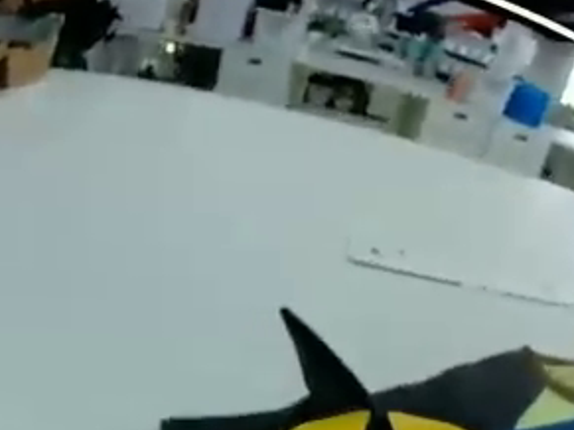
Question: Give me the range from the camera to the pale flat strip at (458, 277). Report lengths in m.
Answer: roughly 0.43 m

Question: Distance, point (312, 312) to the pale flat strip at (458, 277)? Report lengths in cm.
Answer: roughly 19 cm

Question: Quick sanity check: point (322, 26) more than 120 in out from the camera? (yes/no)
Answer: yes

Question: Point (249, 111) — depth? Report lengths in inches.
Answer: roughly 36 in

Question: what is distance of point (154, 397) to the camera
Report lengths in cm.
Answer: roughly 24 cm

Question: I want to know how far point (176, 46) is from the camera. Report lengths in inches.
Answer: roughly 97 in

